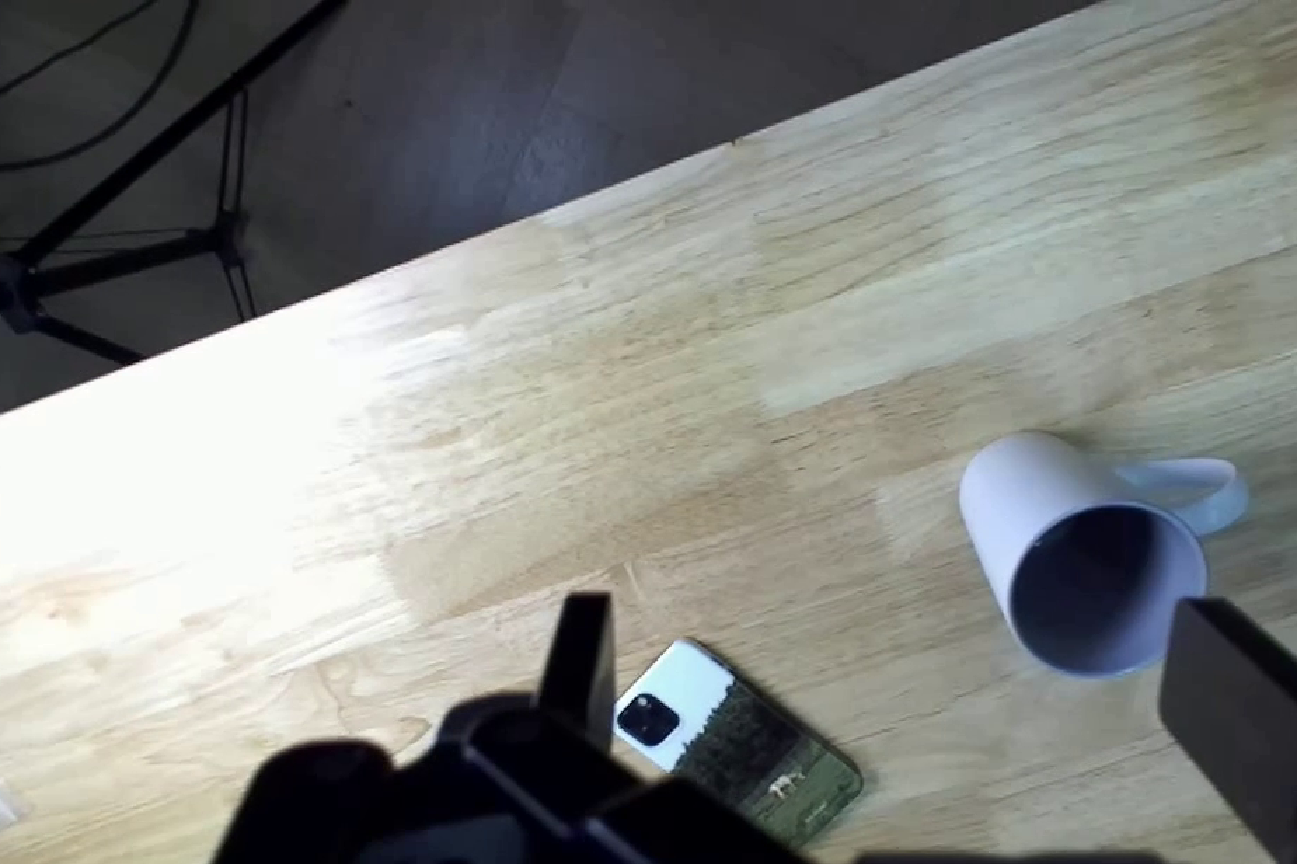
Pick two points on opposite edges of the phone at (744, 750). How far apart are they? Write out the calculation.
True size ≈ 15.0 cm
Endpoints: (639, 676), (837, 815)
Apparent size = √((837 − 639)² + (815 − 676)²) = 242 px
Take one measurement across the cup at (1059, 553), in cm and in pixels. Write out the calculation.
True size ≈ 10.5 cm
Endpoints: (971, 540), (1208, 576)
Apparent size = √((1208 − 971)² + (576 − 540)²) = 240 px
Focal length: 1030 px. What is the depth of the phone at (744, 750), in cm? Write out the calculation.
Depth = focal length × true size / apparent size = 1030 × 15.0 / 242 = 63.8 cm
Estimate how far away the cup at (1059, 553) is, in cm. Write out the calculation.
Depth = focal length × true size / apparent size = 1030 × 10.5 / 240 = 45.1 cm
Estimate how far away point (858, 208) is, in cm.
50.4
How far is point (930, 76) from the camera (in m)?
0.483
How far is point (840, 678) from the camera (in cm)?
59.6
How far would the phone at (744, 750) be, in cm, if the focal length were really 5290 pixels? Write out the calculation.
Depth = focal length × true size / apparent size = 5290 × 15.0 / 242 = 327.9 cm
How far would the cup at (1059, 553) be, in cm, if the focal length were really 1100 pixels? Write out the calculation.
Depth = focal length × true size / apparent size = 1100 × 10.5 / 240 = 48.1 cm
